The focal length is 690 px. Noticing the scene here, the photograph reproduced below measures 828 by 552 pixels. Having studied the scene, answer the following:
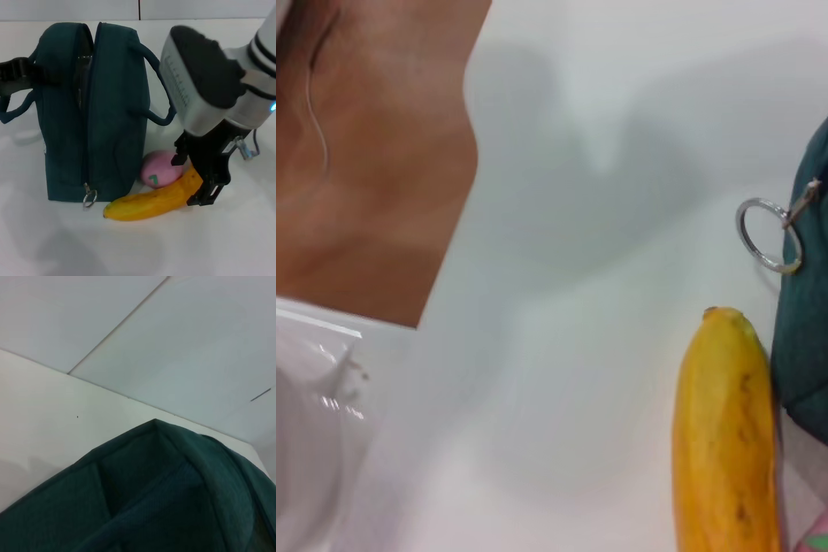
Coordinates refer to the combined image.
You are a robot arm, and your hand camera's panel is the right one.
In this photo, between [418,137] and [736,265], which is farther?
[418,137]

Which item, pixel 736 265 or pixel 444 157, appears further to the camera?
pixel 444 157

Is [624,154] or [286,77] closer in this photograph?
[624,154]

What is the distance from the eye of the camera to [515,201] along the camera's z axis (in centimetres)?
33.2

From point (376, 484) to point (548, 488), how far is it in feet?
0.228

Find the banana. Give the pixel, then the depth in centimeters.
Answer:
(725, 437), 25.4 centimeters

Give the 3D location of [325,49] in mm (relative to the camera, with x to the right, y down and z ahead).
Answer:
(-485, -487, 1531)

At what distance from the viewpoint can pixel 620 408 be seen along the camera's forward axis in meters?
0.294

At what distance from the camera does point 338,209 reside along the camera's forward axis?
1391mm

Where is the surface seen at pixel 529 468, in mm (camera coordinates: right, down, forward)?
(-9, 79, 287)

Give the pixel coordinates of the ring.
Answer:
(771, 233)

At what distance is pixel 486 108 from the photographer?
0.352m

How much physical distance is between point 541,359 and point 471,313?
38mm

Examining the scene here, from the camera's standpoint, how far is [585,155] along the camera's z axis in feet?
1.112

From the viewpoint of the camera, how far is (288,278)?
1.343m

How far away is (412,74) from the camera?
4.906ft

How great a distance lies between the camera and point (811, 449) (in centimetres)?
28.2

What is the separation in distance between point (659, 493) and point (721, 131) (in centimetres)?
17.4

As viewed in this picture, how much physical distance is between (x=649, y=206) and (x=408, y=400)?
0.140 m
